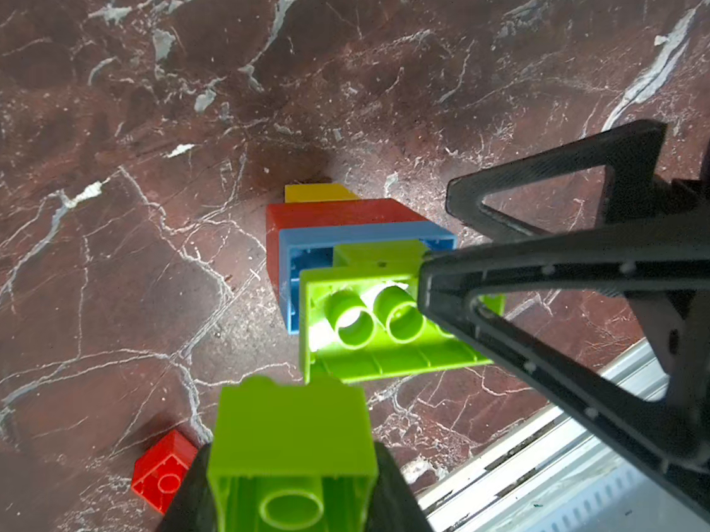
Input: Shift the hand to face the blue block: how much over and up or down? Use a full sentence.
Output: Relative to where the gripper currently aims, the blue block lies 0.2 inches to the right and 0.5 inches up.
Input: Tell me how much farther the gripper must advance to line up with the blue block. Use a full sentence.
Output: Depth-wise, along the approach, the blue block lies in front of the fingers by 2.6 inches.
Input: Determine whether the red lego brick near 160,471 or the small lime-green lego brick near 290,458 is closer to the gripper's fingertip. Use a full sentence.
Output: From the fingertips, the nearer of the red lego brick near 160,471 and the small lime-green lego brick near 290,458 is the small lime-green lego brick.
